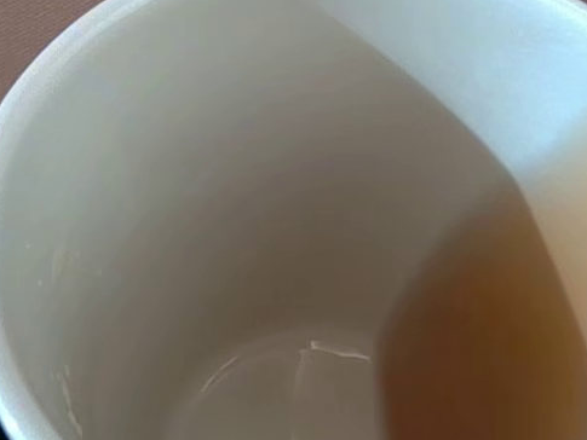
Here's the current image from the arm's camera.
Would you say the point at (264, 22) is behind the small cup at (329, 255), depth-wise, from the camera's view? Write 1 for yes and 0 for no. 0
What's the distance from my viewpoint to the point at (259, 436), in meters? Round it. About 0.16 meters from the camera.
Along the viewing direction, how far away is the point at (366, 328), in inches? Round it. I'd estimate 6 inches.
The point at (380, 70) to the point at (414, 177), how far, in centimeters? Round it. Straight line: 2 centimeters.
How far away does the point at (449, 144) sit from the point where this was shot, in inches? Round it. It's 5 inches away.
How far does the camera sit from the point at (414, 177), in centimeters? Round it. About 14 centimeters.
